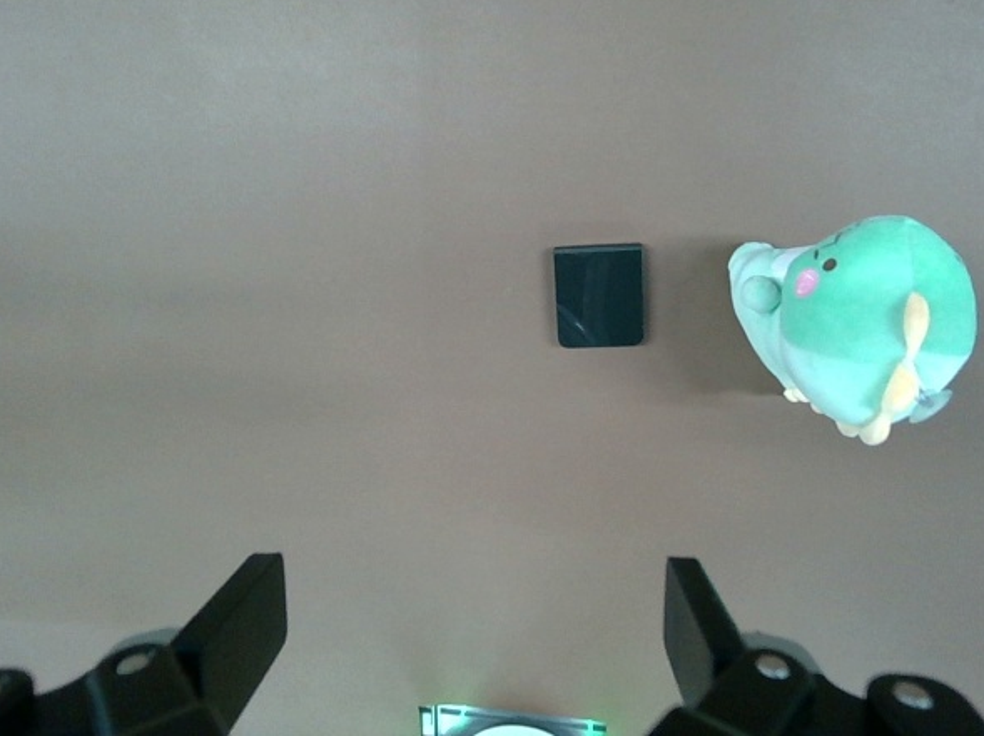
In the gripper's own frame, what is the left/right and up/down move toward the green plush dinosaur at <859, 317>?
It's 19.5 cm right and 4.9 cm up.

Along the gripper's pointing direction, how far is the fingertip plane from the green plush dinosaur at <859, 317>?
19.0 cm or so.

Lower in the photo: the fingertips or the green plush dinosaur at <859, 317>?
In the photo, the fingertips appear lower than the green plush dinosaur at <859, 317>.

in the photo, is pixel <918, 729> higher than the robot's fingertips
No.

